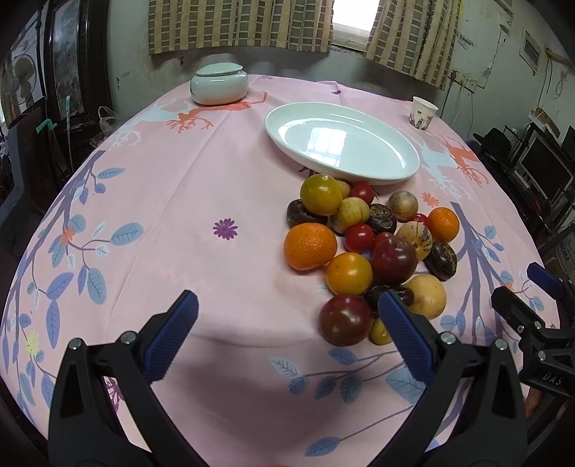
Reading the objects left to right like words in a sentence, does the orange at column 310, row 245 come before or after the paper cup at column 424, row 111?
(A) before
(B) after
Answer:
A
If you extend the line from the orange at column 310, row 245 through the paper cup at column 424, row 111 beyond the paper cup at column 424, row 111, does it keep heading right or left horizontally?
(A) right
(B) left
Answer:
A
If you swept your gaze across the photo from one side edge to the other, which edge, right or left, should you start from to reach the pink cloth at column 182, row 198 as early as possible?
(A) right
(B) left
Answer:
B
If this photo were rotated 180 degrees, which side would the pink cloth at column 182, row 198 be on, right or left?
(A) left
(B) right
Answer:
B
